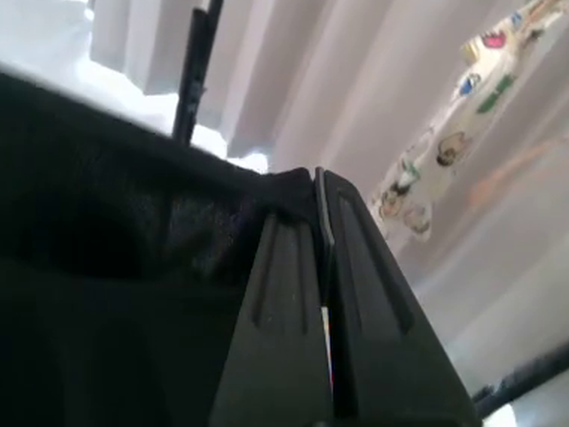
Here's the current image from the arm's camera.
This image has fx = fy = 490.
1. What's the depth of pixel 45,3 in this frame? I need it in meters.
That's 1.796 meters.
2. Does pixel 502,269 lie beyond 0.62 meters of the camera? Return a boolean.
true
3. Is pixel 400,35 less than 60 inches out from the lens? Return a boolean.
true
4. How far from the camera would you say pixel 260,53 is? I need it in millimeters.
That's 1305 millimeters.
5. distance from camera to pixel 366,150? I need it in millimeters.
Roughly 1243 millimeters from the viewpoint.
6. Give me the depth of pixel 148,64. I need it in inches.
About 63.3 inches from the camera.
